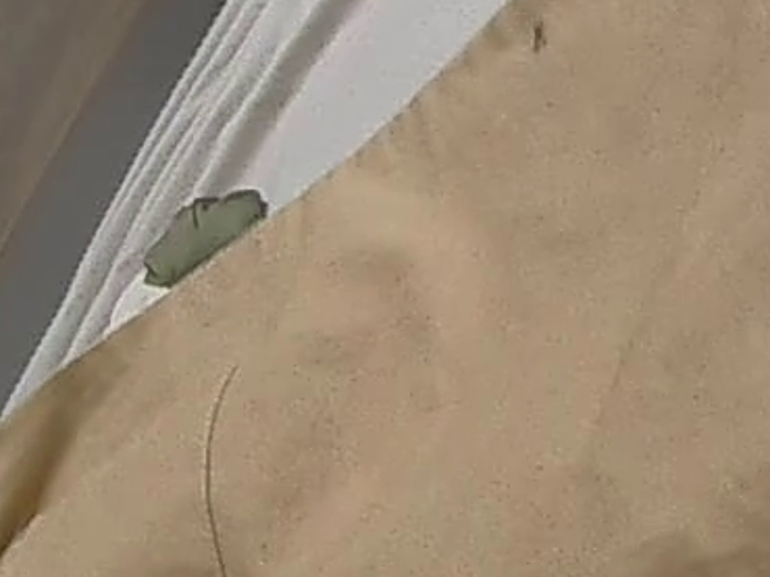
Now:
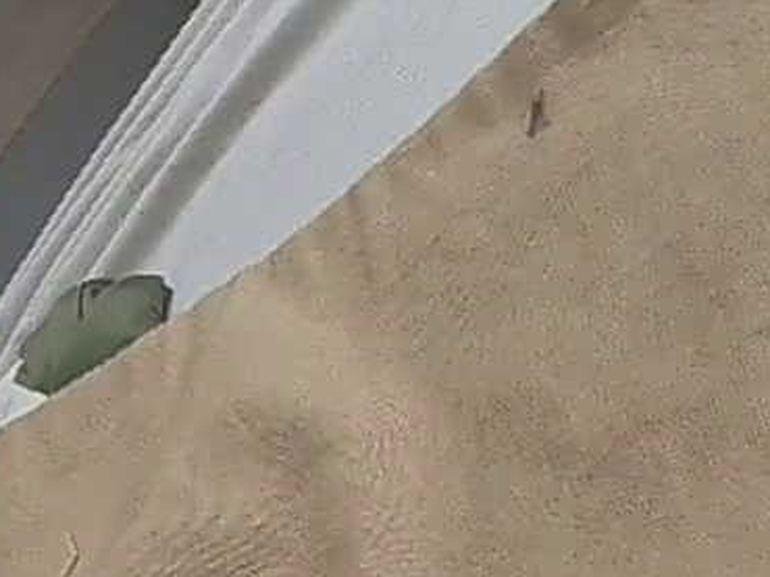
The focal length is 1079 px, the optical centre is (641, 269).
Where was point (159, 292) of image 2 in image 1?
[254, 201]
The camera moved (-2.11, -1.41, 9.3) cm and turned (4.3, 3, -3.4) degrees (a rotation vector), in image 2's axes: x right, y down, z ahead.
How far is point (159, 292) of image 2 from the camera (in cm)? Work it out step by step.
In image 1: (254, 201)
Lens distortion: too large to triangulate
Depth ≈ 39.8 cm
